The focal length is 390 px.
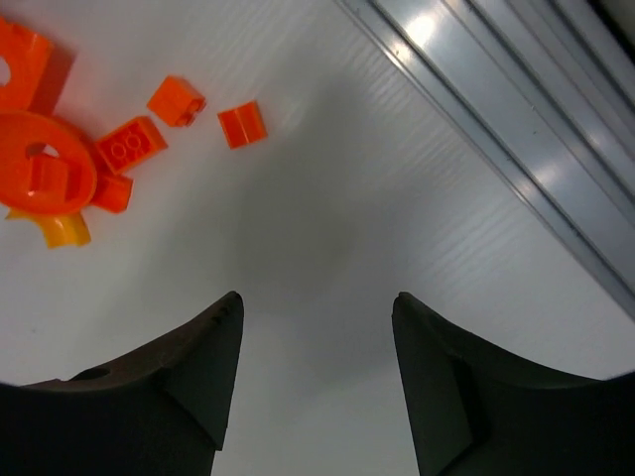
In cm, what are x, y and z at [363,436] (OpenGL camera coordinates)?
(2.4, -11.4, -22.4)

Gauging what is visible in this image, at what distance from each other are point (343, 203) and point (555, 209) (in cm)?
10.8

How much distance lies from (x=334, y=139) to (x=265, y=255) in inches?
2.51

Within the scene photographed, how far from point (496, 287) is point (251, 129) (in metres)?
0.14

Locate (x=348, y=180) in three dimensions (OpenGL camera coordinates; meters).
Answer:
(0.012, 0.027, -0.175)

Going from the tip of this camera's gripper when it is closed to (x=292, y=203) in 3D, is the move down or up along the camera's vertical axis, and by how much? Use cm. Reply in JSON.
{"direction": "up", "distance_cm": 4.0}

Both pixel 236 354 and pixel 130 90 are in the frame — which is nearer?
pixel 236 354

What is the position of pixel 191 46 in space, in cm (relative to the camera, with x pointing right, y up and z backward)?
(-5.4, 8.0, -15.9)

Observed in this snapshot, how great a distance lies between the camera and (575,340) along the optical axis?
7.85 inches

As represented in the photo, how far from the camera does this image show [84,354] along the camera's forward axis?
0.693ft

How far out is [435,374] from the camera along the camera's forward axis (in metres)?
0.10

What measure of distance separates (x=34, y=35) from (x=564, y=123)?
0.23 meters

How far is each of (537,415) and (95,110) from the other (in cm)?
19.0

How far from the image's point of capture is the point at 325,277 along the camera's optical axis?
19.1 cm

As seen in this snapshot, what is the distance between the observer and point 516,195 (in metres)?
0.18

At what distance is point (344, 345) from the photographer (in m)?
0.20

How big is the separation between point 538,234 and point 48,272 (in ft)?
0.79

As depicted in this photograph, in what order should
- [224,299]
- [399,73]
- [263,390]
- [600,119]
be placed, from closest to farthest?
1. [224,299]
2. [399,73]
3. [600,119]
4. [263,390]

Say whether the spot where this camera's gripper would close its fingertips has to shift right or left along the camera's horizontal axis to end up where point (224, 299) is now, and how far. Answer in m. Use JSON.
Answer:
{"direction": "left", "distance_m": 0.031}

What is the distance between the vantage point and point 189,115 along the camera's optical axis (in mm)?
161

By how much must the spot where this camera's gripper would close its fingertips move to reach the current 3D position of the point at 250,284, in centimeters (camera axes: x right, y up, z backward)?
(-3.4, 0.2, -4.5)

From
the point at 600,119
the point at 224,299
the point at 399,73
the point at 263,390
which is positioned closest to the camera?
the point at 224,299

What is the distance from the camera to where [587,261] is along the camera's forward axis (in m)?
0.20

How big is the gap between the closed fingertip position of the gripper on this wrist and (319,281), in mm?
44

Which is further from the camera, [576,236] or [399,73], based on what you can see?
[576,236]

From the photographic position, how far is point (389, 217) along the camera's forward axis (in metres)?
0.18
